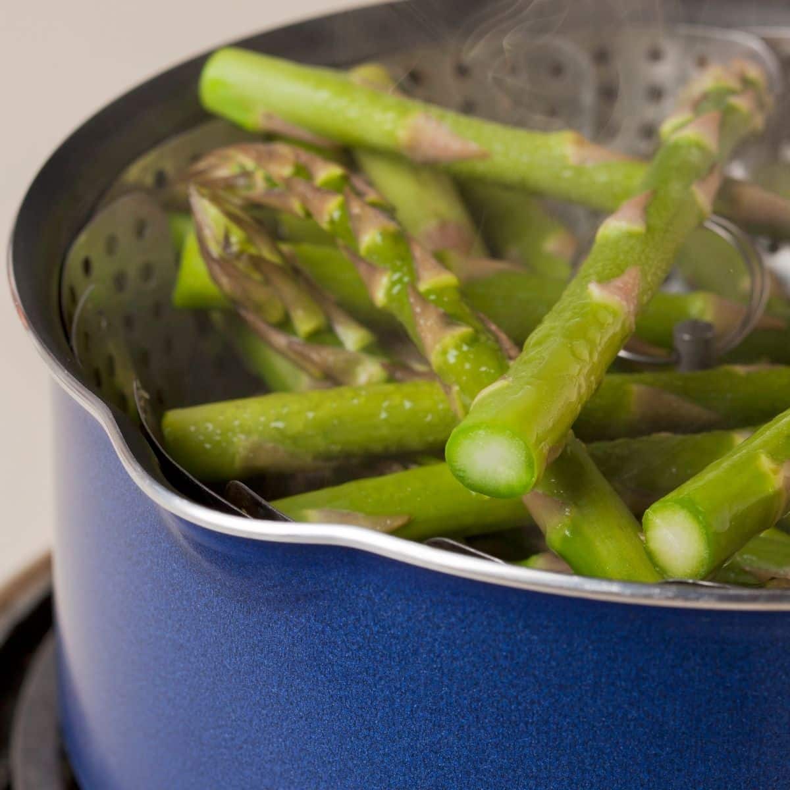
Q1. If you stretched a string from point column 709, row 484 straight to point column 215, row 629, how long would it be, in metres? Answer in JSON.
A1. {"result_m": 0.085}

Q2. depth of the cut asparagus end at pixel column 490, row 461
Report lengths in metres. Answer in JSON.
A2. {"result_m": 0.242}

Q3. For this image, is point column 215, row 629 less than 0.44 meters away from the camera? Answer in JSON.
A3. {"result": true}

Q4. Estimate depth: point column 709, row 484. Report lengths in metres. Answer in JSON.
A4. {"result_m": 0.247}

Q5. Depth to point column 361, row 657, please. Report lengths in metres. Answer in JSON.
A5. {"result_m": 0.260}

